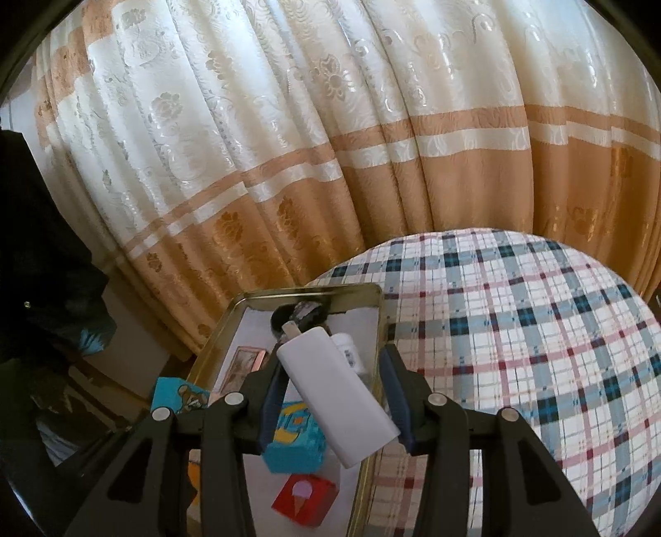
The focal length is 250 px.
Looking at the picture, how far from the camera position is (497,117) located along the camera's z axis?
239mm

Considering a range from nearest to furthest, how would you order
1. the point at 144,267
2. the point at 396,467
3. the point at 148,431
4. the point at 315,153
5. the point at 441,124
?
the point at 148,431
the point at 396,467
the point at 441,124
the point at 315,153
the point at 144,267

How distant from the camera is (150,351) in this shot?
1.070m

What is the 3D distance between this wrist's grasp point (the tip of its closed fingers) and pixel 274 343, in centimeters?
18.6

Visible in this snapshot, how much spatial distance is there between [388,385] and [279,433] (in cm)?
11.3

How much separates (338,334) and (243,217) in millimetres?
450

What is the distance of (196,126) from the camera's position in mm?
419

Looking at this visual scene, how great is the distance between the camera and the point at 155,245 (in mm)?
675

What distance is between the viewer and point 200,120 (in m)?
0.415

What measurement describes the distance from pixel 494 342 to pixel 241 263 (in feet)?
1.855

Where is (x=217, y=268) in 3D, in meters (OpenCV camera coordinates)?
(-0.334, -0.045, 0.676)

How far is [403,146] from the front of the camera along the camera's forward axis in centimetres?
33.2

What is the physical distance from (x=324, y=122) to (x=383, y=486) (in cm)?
47.1

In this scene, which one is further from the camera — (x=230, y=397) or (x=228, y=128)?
(x=228, y=128)

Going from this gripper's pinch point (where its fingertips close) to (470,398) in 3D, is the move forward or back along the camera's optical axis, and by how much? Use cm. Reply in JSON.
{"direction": "forward", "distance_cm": 5.5}

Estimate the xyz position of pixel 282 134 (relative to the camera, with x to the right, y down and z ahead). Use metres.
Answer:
(-0.099, -0.292, 0.426)

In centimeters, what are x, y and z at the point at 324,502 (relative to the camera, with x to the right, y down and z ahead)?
(-0.6, 15.8, 13.4)

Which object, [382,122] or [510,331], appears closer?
[510,331]

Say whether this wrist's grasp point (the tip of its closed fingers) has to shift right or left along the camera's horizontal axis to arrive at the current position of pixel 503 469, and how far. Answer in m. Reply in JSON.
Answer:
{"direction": "right", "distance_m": 0.045}

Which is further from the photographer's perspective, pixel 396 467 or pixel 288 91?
pixel 288 91

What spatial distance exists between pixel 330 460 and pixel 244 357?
0.148 m

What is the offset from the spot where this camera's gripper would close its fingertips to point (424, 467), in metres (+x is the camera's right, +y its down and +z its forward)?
(0.072, 0.111, 0.026)

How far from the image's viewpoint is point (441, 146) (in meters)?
0.308

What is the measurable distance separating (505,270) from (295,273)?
0.399m

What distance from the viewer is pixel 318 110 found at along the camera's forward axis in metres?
0.336

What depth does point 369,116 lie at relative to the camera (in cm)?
32.1

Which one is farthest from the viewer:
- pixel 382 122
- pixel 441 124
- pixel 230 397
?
pixel 382 122
